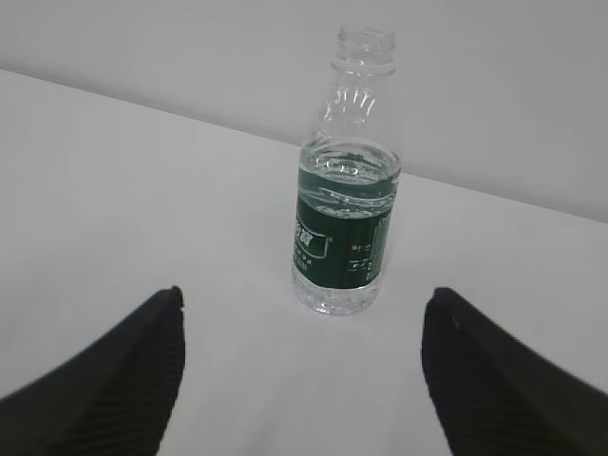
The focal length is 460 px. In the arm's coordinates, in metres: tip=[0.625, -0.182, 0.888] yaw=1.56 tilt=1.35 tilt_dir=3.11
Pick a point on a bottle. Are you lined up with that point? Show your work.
Bottle: pixel (348, 189)
Going straight down, the gripper lands: below the image
Offset right in the image ≈ 0.034 m
Offset up in the image ≈ 0.130 m
Image right, in the arm's axes = (cos(yaw), sin(yaw)) = (cos(1.56), sin(1.56)) = (0.011, 1.000)
Image up, in the arm's axes = (-sin(yaw), cos(yaw)) = (-1.000, 0.011)
Move = offset right * image right + offset up * image up = 0.034 * (0.011, 1.000) + 0.130 * (-1.000, 0.011) = (-0.130, 0.035) m
New position = tip + move = (0.625, -0.182) + (-0.130, 0.035) = (0.495, -0.147) m
Length of the move = sqrt((-0.130)^2 + 0.035^2) = 0.135 m
Lined up (within 0.02 m)? 0.135 >= 0.02, so no
